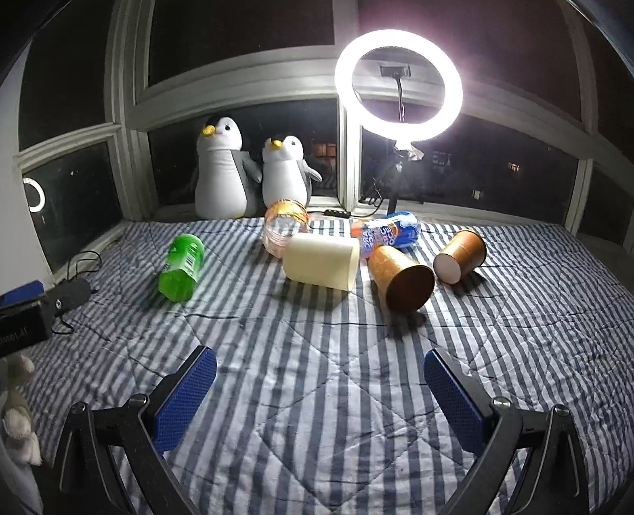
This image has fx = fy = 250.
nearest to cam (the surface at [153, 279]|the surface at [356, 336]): the surface at [356, 336]
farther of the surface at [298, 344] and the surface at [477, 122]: the surface at [477, 122]
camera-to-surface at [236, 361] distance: 24.8 centimeters
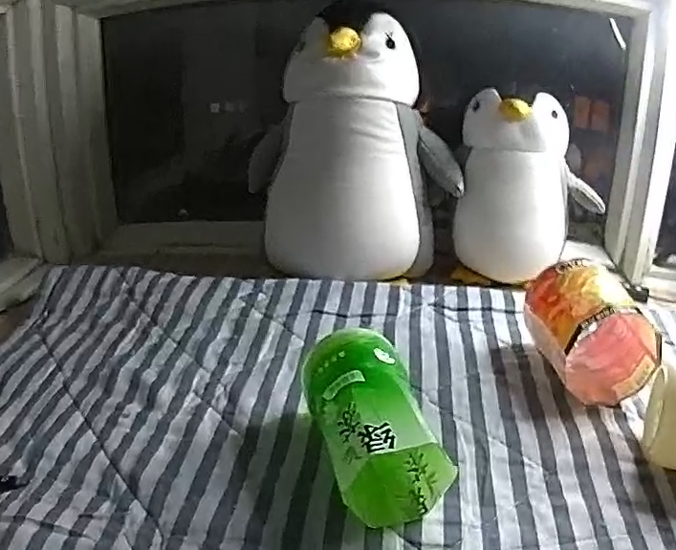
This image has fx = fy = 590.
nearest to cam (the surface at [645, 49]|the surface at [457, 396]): the surface at [457, 396]
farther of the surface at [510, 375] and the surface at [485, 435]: the surface at [510, 375]
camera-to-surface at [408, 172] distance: 57.8 centimeters
